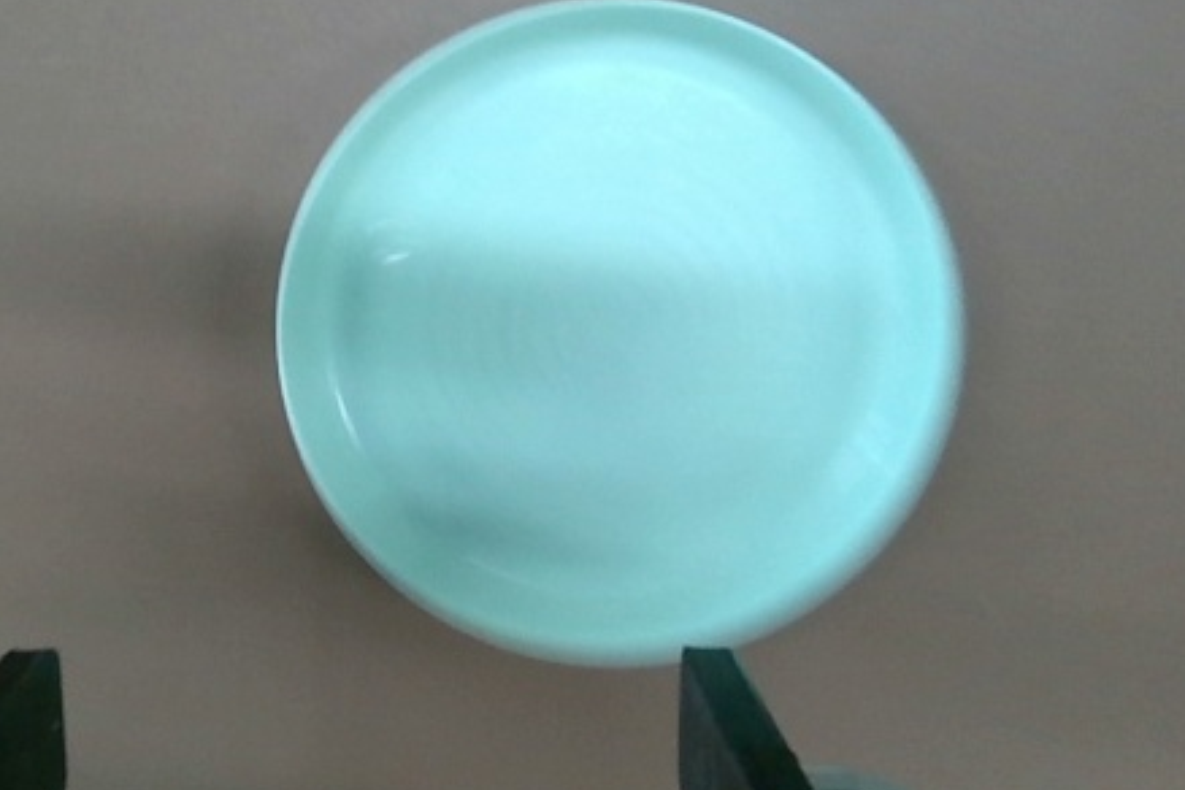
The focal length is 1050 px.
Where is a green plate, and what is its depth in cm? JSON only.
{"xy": [626, 326], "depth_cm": 29.8}
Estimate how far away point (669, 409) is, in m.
0.30
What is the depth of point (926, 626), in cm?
31.1
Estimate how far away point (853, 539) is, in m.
0.29
